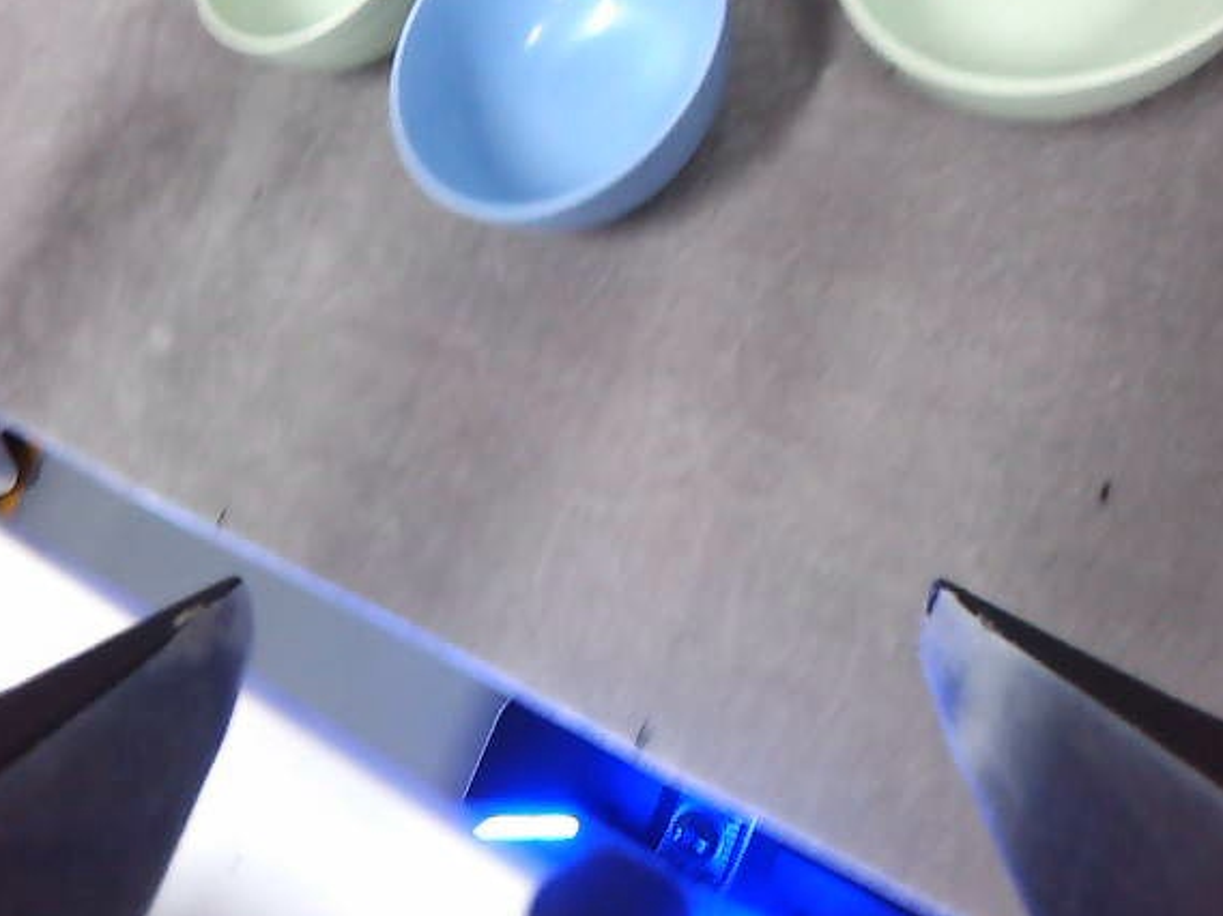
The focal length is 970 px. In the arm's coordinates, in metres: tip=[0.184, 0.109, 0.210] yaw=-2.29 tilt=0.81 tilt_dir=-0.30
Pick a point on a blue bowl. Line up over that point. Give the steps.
Blue bowl: pixel (559, 56)
Spot straight below the gripper: (855, 726)
Offset right in the picture ≈ -0.097 m
Offset up in the picture ≈ 0.271 m
Picture right, in the arm's axes = (cos(yaw), sin(yaw)) = (cos(-2.29), sin(-2.29)) = (-0.659, -0.752)
Picture up, in the arm's axes = (-sin(yaw), cos(yaw)) = (0.752, -0.659)
Move = offset right × picture right + offset up × picture up = -0.097 × (-0.659, -0.752) + 0.271 × (0.752, -0.659) = (0.268, -0.106) m
New position = tip + move = (0.184, 0.109) + (0.268, -0.106) = (0.452, 0.003) m
Length of the move = √(0.268² + (-0.106)²) = 0.288 m
Already lined up (within 0.02 m)? 0.288 ≥ 0.02, so no
